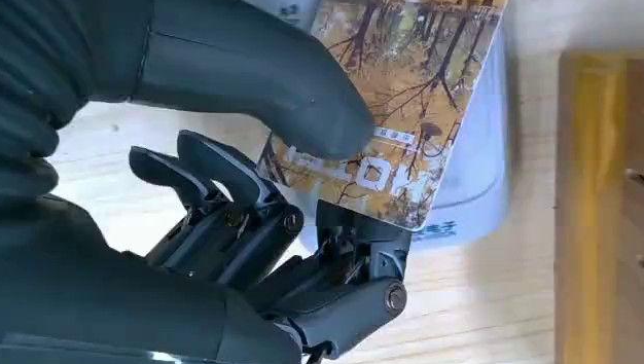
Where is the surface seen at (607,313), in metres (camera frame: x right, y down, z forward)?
(0.109, 0.050, 0.157)

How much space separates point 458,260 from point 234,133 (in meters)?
0.120

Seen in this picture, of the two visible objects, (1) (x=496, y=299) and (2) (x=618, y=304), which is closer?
(2) (x=618, y=304)

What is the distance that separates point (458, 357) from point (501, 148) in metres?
0.121

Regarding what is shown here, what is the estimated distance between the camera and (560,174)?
0.190 meters

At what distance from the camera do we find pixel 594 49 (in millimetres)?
175

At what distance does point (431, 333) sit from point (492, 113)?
120 millimetres

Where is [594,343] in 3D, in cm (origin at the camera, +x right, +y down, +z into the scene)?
(11.3, 6.7, 17.2)

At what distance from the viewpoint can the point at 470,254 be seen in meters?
0.208

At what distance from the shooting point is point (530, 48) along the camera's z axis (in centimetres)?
17.8

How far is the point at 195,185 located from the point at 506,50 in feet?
0.437

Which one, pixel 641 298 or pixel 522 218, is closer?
pixel 641 298

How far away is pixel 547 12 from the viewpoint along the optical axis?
0.173m

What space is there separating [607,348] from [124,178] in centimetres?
21.8

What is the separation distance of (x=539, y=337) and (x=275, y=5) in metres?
0.201

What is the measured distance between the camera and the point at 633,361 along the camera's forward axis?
0.464 ft

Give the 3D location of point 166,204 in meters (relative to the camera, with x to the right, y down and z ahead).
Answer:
(-0.073, 0.011, 0.217)

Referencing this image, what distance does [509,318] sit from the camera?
0.216m

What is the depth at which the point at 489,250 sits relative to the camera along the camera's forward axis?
20.7 cm

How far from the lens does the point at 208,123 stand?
0.201m
